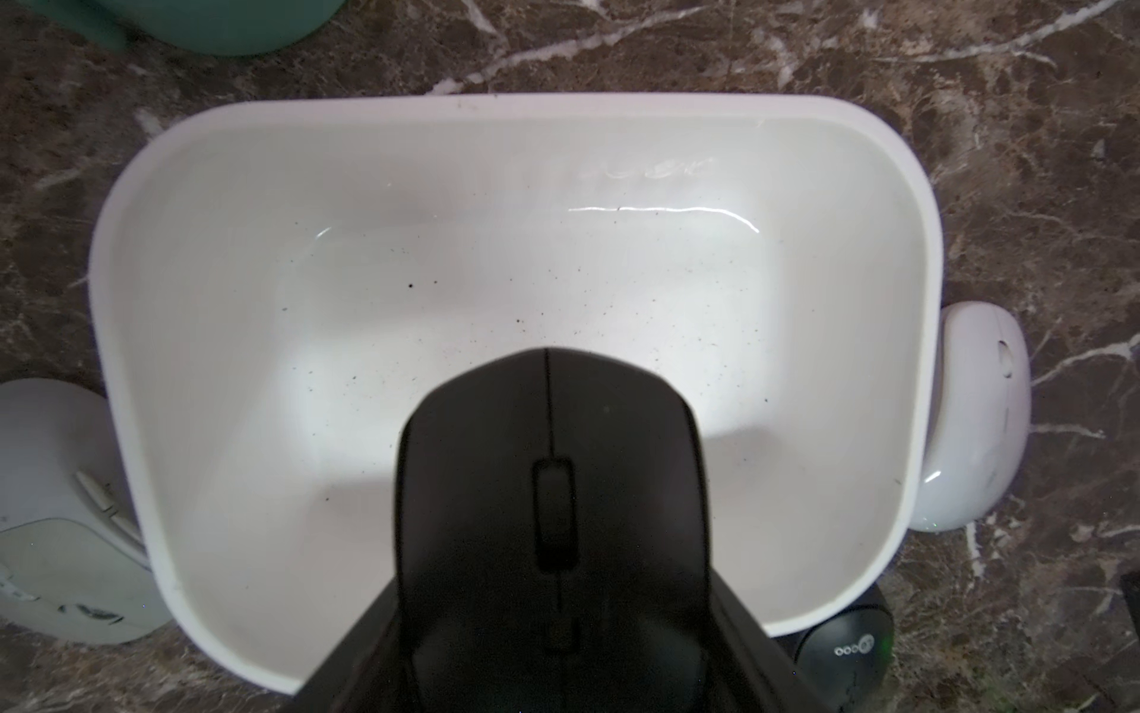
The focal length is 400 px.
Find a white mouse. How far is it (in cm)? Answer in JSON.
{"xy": [979, 404], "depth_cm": 17.8}
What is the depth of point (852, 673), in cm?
19.7
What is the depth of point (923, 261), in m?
0.122
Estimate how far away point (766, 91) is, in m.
0.173
